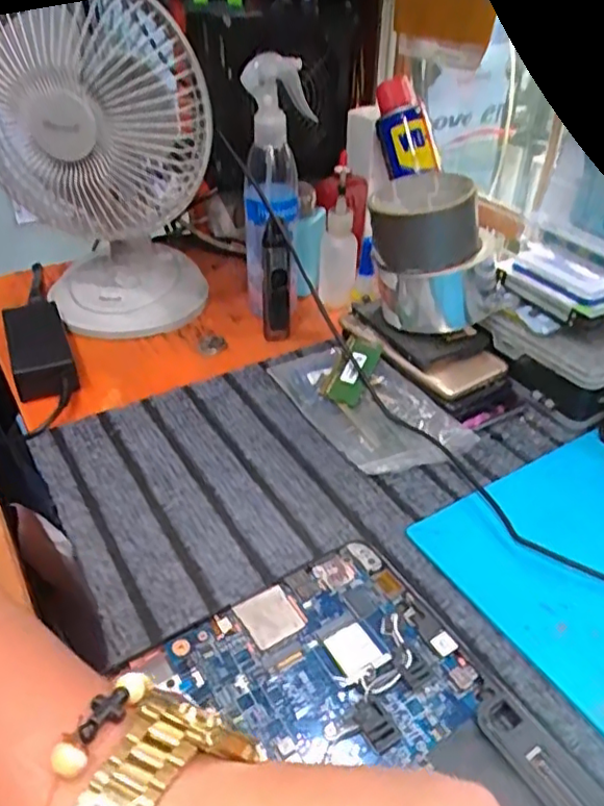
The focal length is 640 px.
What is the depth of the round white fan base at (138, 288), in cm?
61.9
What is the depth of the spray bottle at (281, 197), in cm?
55.7
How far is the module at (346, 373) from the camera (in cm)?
50.1
